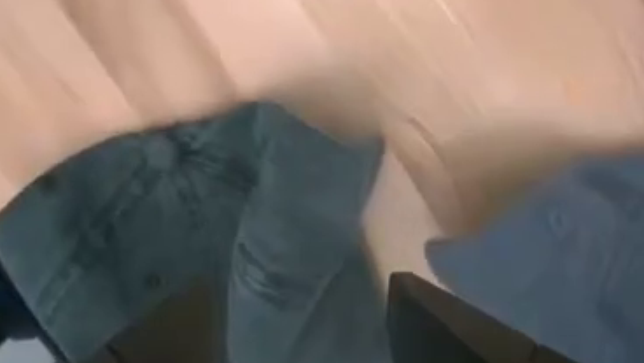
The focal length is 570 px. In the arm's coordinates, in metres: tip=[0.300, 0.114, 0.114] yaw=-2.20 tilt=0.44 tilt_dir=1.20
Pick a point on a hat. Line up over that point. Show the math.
Hat: at (641, 267)
Going straight down, the gripper lands at: (422, 112)
Gap right in the image ≈ 0.076 m
Gap up in the image ≈ -0.031 m
Image right, in the arm's axes = (cos(yaw), sin(yaw)) = (cos(-2.20), sin(-2.20)) = (-0.589, -0.808)
Image up, in the arm's axes = (-sin(yaw), cos(yaw)) = (0.808, -0.589)
Move = gap right × image right + gap up × image up = 0.076 × (-0.589, -0.808) + (-0.031) × (0.808, -0.589) = (-0.070, -0.043) m
New position = tip + move = (0.300, 0.114) + (-0.070, -0.043) = (0.230, 0.071) m
Length of the move = √((-0.070)² + (-0.043)²) = 0.082 m
Already lined up (within 0.02 m)? 0.082 ≥ 0.02, so no
